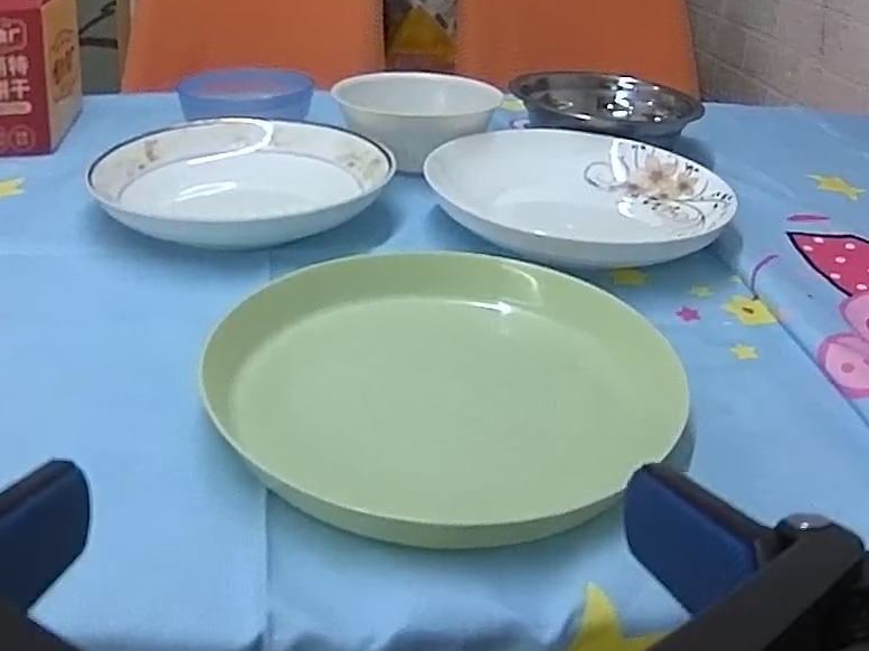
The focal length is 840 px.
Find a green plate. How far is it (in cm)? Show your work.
Location: (412, 399)
Endpoints: (205, 401), (688, 401)
Size in the image = 688 - 205 = 483 px
Actual size ~ 17.0 cm
Depth = focal length * actual size / size in the image = 840 * 17.0 / 483 = 29.6 cm
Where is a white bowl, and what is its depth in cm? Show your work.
Location: (561, 197)
Endpoints: (425, 174), (725, 224)
Size in the image = sqrt((725 - 425)**2 + (224 - 174)**2) = 304 px
Actual size ~ 16.8 cm
Depth = focal length * actual size / size in the image = 840 * 16.8 / 304 = 46.4 cm
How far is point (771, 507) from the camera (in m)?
0.248
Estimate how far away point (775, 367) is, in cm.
32.8
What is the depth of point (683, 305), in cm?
37.7
